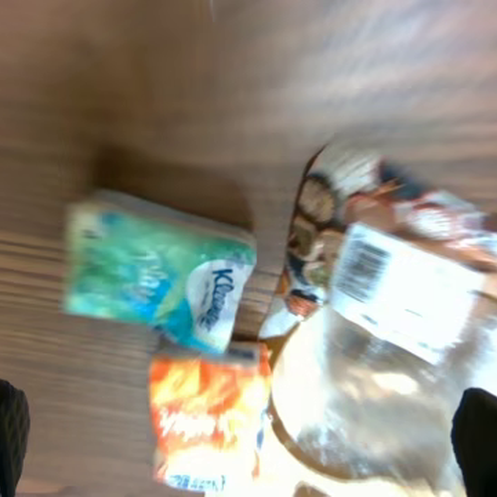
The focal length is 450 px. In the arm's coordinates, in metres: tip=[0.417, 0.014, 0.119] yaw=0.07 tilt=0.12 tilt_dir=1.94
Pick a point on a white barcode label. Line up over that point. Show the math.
White barcode label: pixel (405, 291)
Where the gripper would land: (242, 261)
Offset right in the picture ≈ 0.062 m
Offset up in the picture ≈ -0.009 m
Picture right, in the arm's axes = (cos(yaw), sin(yaw)) = (cos(0.07), sin(0.07)) = (0.998, 0.070)
Picture up, in the arm's axes = (-sin(yaw), cos(yaw)) = (-0.070, 0.998)
Move = offset right × picture right + offset up × picture up = 0.062 × (0.998, 0.070) + (-0.009) × (-0.070, 0.998) = (0.063, -0.005) m
Goal = tip + move = (0.417, 0.014) + (0.063, -0.005) = (0.480, 0.009) m
Distance to move = √(0.063² + (-0.005)²) = 0.063 m
Lined up before the move (within 0.02 m)? 0.063 ≥ 0.02, so no
